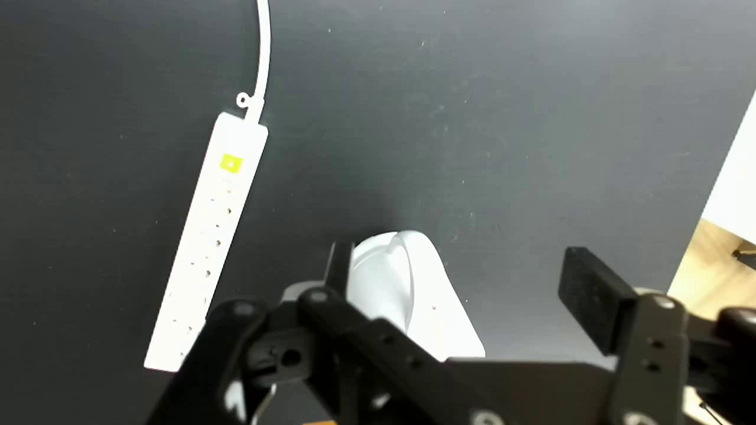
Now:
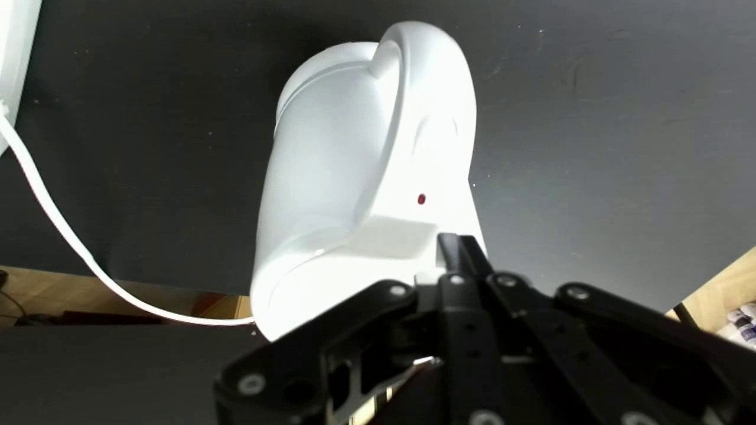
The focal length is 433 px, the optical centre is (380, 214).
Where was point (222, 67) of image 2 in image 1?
[309, 277]
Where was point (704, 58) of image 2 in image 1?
[565, 200]
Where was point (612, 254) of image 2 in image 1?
[576, 321]
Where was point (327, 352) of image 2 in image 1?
on the gripper
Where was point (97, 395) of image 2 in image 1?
out of view
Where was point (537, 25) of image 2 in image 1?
[468, 211]
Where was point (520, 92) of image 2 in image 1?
[473, 244]
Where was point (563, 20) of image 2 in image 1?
[481, 206]
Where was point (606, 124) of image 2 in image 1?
[529, 246]
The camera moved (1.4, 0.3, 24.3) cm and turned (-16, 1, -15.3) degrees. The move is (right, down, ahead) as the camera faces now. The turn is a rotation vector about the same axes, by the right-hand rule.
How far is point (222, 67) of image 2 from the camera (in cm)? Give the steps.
Match in image 1: (309, 277)
Lens distortion: small
Corrected for the turn = (309, 277) rotated by (16, -1, 15.3) degrees = (303, 134)
Parallax in x = 303 − 222 = 81 px
Pixels from centre = 303 − 380 = -77 px
Depth = (focal length × move right − pixels from centre × move ahead) / parallax = (433 × 1.4 − (-77) × 24.3) / 81 = (606.2 − (-1871.1)) / 81 = 2477.3 / 81 = 30.6 cm
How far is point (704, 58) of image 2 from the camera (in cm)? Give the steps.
Match in image 1: (565, 200)
Lens distortion: small
Corrected for the turn = (565, 200) rotated by (16, -1, 15.3) degrees = (575, 128)
Parallax in x = 575 − 704 = -129 px
Pixels from centre = 575 − 380 = 195 px
Depth = (focal length × move right − pixels from centre × move ahead) / parallax = (433 × 1.4 − 195 × 24.3) / (-129) = (606.2 − 4738.5) / (-129) = -4132.3 / (-129) = 32.0 cm
